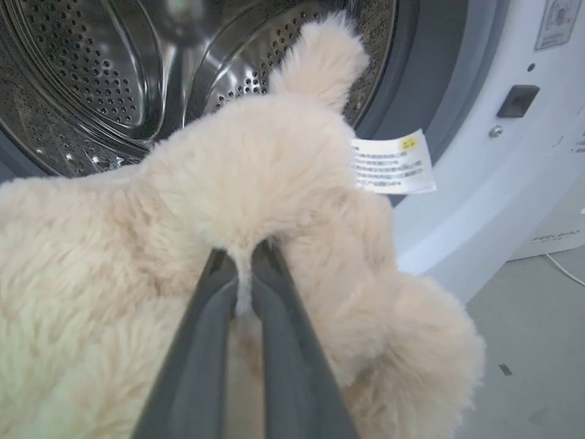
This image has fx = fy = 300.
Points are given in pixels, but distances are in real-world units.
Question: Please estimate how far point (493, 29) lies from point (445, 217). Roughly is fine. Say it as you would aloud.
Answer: Fifteen centimetres

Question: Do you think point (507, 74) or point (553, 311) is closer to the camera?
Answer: Point (507, 74)

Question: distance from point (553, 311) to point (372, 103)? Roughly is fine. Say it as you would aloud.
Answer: Seventy-four centimetres

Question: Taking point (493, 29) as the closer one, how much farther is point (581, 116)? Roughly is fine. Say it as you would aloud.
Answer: Five centimetres

